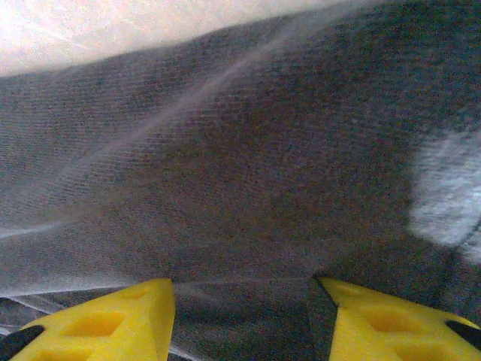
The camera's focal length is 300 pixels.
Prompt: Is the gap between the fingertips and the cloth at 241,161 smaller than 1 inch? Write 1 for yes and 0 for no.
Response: 0

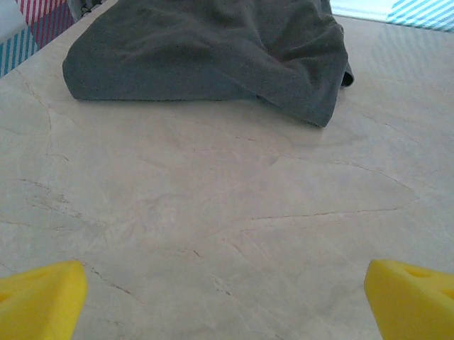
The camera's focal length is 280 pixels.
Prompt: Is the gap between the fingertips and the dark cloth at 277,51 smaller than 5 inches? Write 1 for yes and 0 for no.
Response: 0

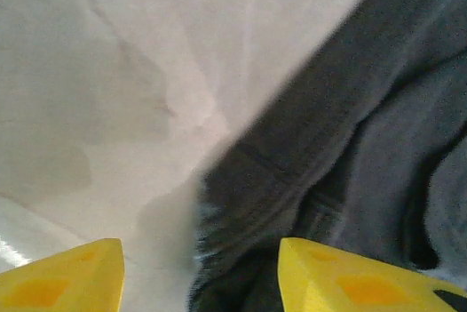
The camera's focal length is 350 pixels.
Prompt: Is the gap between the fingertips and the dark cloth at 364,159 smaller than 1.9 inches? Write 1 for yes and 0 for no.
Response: 0

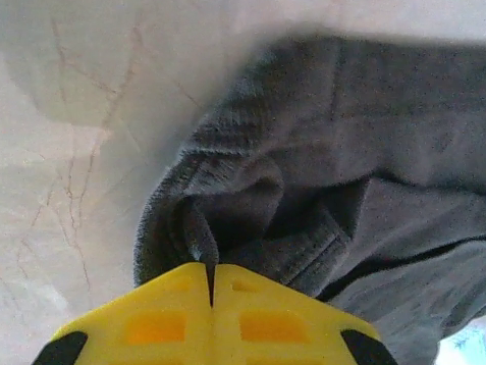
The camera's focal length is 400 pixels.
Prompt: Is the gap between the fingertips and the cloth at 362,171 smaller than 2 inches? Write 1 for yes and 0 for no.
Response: 0

